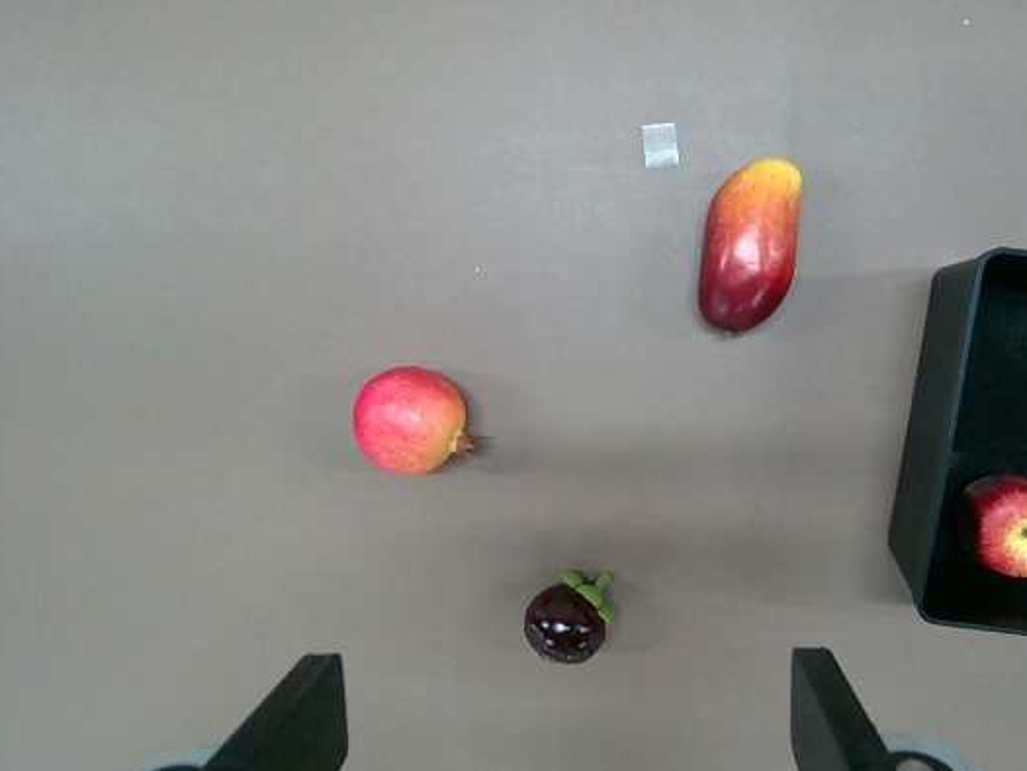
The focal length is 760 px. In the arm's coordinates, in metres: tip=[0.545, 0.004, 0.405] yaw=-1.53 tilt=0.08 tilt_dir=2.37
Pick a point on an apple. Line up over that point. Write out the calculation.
Apple: pixel (1012, 521)
Going straight down, the gripper lands at: (640, 385)
Error right in the image ~ 0.253 m
Error up in the image ~ -0.087 m
Image right, in the arm's axes = (cos(yaw), sin(yaw)) = (cos(-1.53), sin(-1.53)) = (0.041, -0.999)
Image up, in the arm's axes = (-sin(yaw), cos(yaw)) = (0.999, 0.041)
Move = error right * image right + error up * image up = 0.253 * (0.041, -0.999) + (-0.087) * (0.999, 0.041) = (-0.077, -0.256) m
Target = tip + move = (0.545, 0.004) + (-0.077, -0.256) = (0.468, -0.252) m
Distance to move = sqrt((-0.077)**2 + (-0.256)**2) = 0.267 m
Lined up before the move (within 0.02 m)? 0.267 >= 0.02, so no
